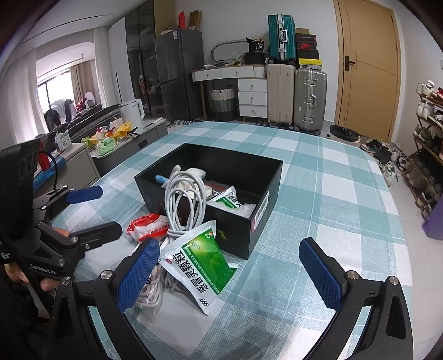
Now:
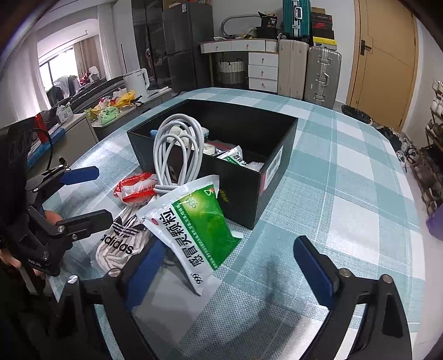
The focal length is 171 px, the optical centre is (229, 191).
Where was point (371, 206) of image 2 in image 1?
[354, 228]
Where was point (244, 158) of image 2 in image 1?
[238, 198]
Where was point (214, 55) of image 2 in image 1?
[205, 83]
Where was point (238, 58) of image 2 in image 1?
[228, 85]
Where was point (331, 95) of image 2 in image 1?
[319, 116]
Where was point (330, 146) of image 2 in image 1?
[315, 176]
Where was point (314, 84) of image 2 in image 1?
[302, 106]
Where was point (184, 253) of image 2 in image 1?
[192, 283]
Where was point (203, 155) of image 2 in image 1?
[206, 205]
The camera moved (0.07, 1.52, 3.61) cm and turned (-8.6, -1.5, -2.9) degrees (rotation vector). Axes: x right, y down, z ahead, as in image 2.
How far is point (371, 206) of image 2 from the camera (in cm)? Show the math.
Same point in image 1: (354, 228)
Lens distortion: too large to triangulate
Estimated depth ≈ 17.0 cm
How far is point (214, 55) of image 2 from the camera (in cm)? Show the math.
Same point in image 1: (205, 83)
Lens distortion: too large to triangulate
Estimated depth ≈ 170.7 cm
